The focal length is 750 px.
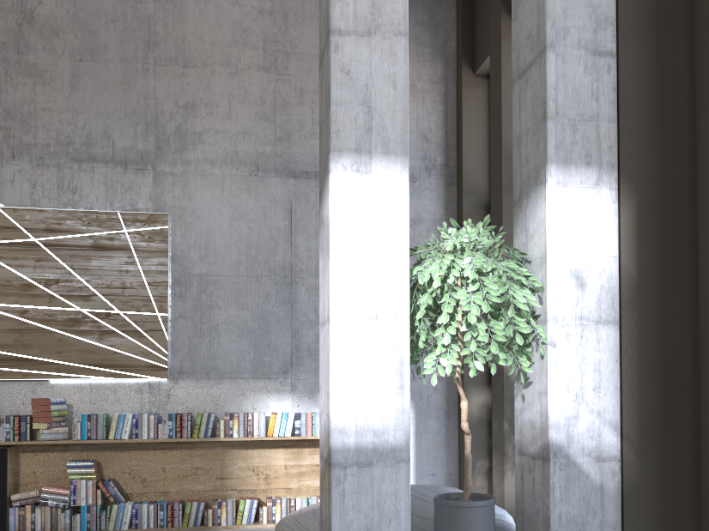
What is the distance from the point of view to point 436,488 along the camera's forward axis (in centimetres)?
467

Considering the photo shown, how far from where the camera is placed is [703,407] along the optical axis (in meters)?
3.90

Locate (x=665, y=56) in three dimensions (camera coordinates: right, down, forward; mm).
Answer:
(1693, -1128, 4219)

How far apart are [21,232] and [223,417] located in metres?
2.40

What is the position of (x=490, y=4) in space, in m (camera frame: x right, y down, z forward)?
(1.18, -2.22, 6.79)

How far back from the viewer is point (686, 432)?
393 cm

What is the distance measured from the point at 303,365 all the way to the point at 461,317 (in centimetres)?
321

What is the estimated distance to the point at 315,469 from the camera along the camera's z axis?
6.91 meters

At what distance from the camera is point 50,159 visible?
275 inches

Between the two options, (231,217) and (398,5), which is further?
(231,217)

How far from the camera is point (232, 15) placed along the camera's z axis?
24.4 ft

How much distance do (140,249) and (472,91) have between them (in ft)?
11.5

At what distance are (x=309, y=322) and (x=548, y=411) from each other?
3602 millimetres

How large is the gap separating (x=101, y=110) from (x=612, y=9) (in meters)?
4.69

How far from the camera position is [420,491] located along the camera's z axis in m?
4.57

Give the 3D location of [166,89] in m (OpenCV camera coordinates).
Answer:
(-1.72, -1.60, 7.25)

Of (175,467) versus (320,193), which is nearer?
(320,193)

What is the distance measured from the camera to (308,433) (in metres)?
6.68

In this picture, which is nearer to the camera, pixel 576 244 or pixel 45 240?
pixel 576 244

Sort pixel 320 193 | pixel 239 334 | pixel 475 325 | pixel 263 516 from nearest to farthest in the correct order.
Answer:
pixel 475 325, pixel 320 193, pixel 263 516, pixel 239 334

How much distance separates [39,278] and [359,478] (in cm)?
430

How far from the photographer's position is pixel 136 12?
7.31m

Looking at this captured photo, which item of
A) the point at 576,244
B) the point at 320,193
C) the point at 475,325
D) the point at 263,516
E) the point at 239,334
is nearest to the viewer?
the point at 475,325
